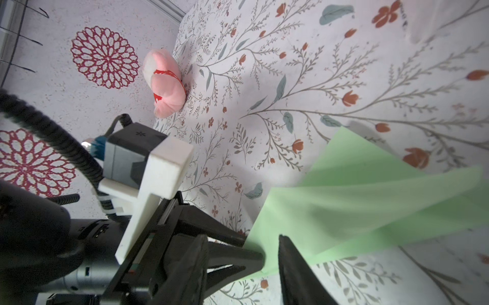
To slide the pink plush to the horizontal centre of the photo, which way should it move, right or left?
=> right
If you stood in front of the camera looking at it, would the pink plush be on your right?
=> yes
